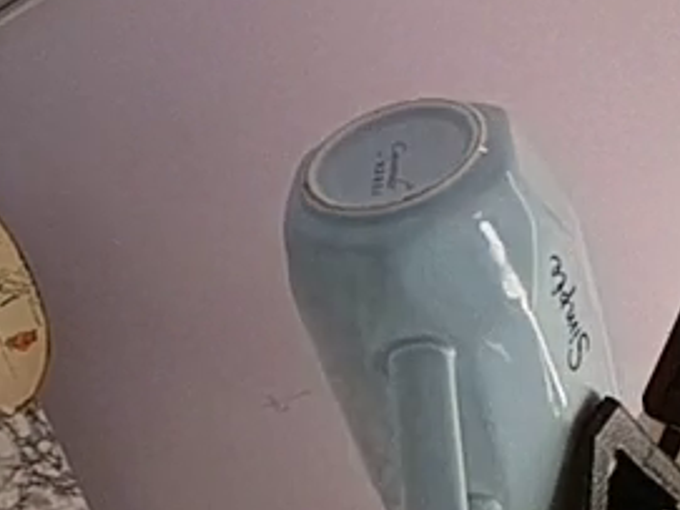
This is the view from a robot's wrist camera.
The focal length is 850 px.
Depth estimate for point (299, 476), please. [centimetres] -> 69.7 centimetres
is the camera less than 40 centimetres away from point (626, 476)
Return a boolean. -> True
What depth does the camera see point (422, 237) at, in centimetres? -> 18.8 centimetres
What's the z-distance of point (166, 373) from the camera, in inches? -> 28.0 inches
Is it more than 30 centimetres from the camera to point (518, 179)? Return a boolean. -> False
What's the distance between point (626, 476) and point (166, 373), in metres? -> 0.524 metres
